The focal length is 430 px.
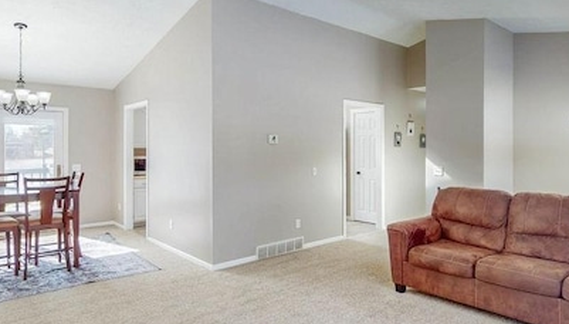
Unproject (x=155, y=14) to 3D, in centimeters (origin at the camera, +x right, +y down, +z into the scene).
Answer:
(-159, -181, 555)

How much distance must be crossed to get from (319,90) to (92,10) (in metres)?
2.95

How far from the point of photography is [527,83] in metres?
5.95

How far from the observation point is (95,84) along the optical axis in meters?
7.72

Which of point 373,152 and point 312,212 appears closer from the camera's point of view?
point 312,212

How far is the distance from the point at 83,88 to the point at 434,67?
19.3 ft

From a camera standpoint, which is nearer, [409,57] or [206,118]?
[206,118]

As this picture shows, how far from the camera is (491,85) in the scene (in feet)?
18.1

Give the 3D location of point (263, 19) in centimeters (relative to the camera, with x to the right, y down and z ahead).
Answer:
(-24, -174, 539)

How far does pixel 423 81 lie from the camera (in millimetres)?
7210

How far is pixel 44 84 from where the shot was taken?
290 inches

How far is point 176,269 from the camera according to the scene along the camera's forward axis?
195 inches

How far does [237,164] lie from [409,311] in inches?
104

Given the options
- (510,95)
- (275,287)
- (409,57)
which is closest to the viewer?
(275,287)

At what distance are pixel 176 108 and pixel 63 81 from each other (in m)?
2.85

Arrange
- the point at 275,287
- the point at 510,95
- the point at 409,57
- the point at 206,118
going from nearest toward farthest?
the point at 275,287, the point at 206,118, the point at 510,95, the point at 409,57

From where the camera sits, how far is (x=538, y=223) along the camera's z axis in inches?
137

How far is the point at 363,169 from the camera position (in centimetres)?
782

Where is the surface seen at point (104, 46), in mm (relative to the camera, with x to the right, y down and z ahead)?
(-2488, -1593, 6227)

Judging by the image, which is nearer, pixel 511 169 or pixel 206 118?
pixel 206 118

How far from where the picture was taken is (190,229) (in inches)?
211

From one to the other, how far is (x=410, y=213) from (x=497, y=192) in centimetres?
358

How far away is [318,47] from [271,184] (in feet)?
6.73
